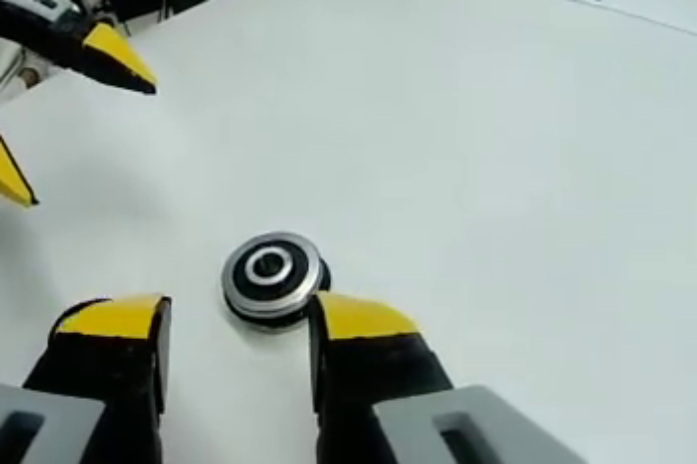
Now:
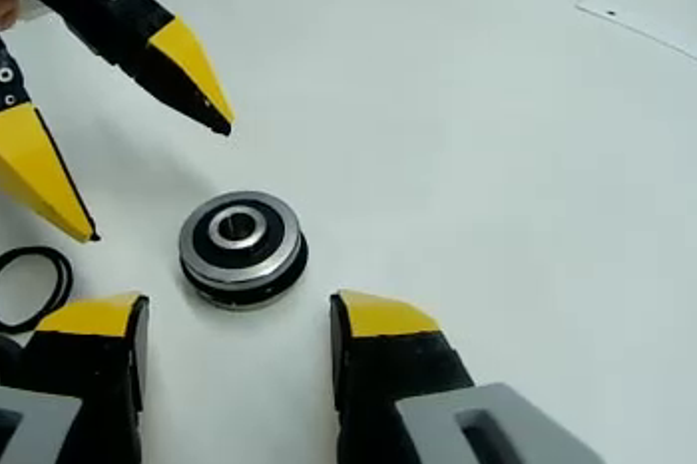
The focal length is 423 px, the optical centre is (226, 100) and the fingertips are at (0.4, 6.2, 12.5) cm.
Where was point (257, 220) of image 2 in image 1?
[285, 257]
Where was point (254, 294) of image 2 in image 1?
[286, 319]
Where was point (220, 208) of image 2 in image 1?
[253, 249]
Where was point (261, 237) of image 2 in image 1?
[290, 272]
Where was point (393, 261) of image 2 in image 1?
[401, 275]
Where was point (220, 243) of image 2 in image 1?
[255, 281]
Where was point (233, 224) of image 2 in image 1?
[266, 262]
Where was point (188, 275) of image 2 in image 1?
[231, 308]
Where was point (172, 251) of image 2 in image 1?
[217, 289]
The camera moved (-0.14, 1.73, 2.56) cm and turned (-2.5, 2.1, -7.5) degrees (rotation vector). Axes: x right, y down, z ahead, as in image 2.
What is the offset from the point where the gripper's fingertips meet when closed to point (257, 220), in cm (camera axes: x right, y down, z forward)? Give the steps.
Match in image 1: (285, 257)
Lens distortion: too large to triangulate
Depth ≈ 13.8 cm
Right of the camera = (x - centre x) × depth / focal length = (257 - 226) × 13.8 / 423 = 1.0 cm
Down from the camera = (y - centre y) × depth / focal length = (220 - 100) × 13.8 / 423 = 3.9 cm
Offset = (right, down, depth) - fingertips = (1.0, 3.9, 13.8) - (0.4, 6.2, 12.5) = (0.6, -2.3, 1.3) cm
If I closed now, would that point be between the fingertips? no
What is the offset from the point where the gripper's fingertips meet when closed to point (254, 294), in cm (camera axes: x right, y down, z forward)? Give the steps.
Match in image 1: (286, 319)
Lens distortion: too large to triangulate
Depth ≈ 12.5 cm
Right of the camera ≈ 0.9 cm
Down from the camera ≈ 6.2 cm
Offset = (right, down, depth) - fingertips = (0.9, 6.2, 12.5) - (0.4, 6.2, 12.5) = (0.5, 0.0, 0.0) cm
If I closed now, would that point be between the fingertips? yes
